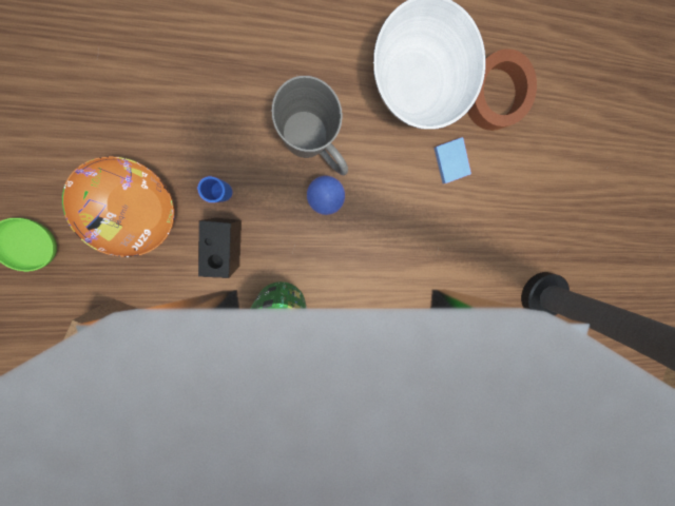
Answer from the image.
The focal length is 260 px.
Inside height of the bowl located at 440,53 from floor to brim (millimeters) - 54mm
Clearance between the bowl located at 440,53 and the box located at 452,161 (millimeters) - 42mm
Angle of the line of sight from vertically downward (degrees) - 14°
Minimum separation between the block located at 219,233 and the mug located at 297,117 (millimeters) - 123mm
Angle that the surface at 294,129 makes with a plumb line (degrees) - 90°
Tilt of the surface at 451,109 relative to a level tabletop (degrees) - 59°
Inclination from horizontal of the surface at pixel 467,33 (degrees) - 69°
